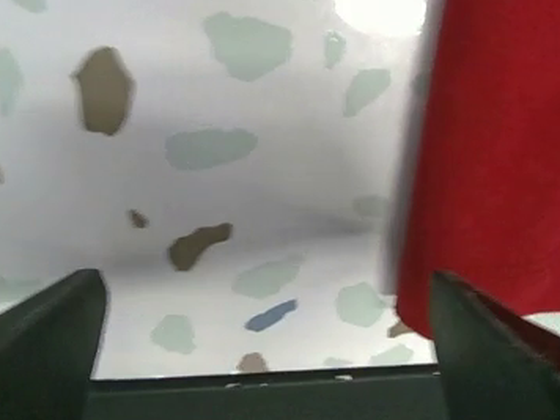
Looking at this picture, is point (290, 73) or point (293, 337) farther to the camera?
point (293, 337)

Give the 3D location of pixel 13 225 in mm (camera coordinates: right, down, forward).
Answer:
(-64, 4, 148)

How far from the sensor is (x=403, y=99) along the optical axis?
0.485 feet

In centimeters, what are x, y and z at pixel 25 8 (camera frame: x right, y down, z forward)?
(-5.1, -4.0, 12.2)

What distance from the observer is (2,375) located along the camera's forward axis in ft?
0.321

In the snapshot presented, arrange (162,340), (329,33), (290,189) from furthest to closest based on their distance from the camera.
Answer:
(162,340) > (290,189) > (329,33)

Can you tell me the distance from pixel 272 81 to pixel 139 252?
0.185 ft

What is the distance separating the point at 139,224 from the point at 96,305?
2.2cm

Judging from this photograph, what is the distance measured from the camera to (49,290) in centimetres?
12.7

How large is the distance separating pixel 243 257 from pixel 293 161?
0.031 meters

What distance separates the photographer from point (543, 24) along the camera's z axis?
13.6 centimetres

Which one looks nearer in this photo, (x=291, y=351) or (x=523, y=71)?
(x=523, y=71)

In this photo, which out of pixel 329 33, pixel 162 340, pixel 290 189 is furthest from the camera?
pixel 162 340

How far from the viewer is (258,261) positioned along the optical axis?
0.550 feet

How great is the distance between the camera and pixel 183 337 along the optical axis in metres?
0.178

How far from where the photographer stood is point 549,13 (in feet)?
0.443

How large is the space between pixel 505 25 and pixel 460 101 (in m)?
0.020

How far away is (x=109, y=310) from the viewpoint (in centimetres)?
16.8

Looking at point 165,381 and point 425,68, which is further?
point 165,381

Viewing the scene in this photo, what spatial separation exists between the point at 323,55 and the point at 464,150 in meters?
0.044

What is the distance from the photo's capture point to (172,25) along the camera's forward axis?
0.421ft

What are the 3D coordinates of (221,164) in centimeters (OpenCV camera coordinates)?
(-1.4, -1.1, 14.9)

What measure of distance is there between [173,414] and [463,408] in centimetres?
10.1
